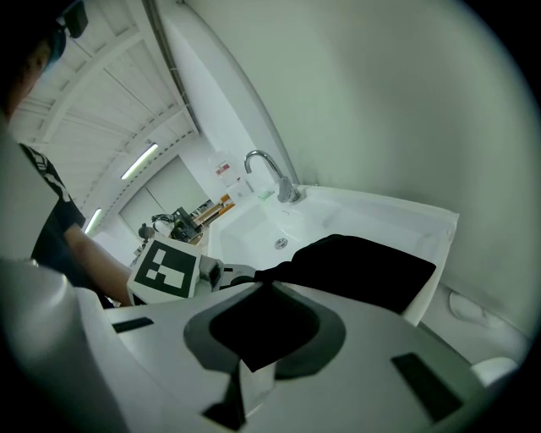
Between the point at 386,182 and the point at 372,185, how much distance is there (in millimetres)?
59

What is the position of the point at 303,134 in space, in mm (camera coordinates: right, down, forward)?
(152, -368, 501)

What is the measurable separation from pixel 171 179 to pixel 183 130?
1.725 meters

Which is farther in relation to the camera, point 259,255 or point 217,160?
point 217,160

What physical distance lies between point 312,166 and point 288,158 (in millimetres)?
190

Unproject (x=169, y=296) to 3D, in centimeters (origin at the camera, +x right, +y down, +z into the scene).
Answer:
(-9.0, 7.1, 8.6)

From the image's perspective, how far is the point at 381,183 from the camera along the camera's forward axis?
0.331 metres

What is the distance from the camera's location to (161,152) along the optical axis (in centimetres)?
332.1

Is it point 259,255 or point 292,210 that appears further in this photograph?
point 259,255

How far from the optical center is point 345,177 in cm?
45.7

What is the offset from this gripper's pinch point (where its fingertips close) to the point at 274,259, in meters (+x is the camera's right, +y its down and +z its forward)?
(0.026, 0.129, 0.429)

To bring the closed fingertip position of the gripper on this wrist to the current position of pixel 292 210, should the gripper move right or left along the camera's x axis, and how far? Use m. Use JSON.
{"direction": "right", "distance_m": 0.095}

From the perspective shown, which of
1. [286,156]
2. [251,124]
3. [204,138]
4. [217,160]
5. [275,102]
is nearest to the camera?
[275,102]

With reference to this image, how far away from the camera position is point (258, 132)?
0.629m

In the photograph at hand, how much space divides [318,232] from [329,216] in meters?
0.062

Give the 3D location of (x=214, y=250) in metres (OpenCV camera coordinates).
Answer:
(-0.255, 0.154, 0.546)

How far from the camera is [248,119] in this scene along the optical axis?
59.2 cm

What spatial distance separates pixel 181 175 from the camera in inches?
148.92

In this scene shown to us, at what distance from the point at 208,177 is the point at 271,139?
402.2cm

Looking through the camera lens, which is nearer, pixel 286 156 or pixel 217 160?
pixel 286 156

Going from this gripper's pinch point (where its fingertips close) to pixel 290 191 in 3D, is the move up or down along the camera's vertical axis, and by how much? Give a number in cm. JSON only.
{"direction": "up", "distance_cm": 15.3}

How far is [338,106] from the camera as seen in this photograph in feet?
0.954

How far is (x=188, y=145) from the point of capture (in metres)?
3.507

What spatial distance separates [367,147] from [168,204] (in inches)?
211.79

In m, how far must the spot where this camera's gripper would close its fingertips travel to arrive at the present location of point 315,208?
0.367

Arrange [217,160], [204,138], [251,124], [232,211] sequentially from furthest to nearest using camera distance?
[204,138] → [217,160] → [232,211] → [251,124]

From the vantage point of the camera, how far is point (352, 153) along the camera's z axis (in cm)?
36.3
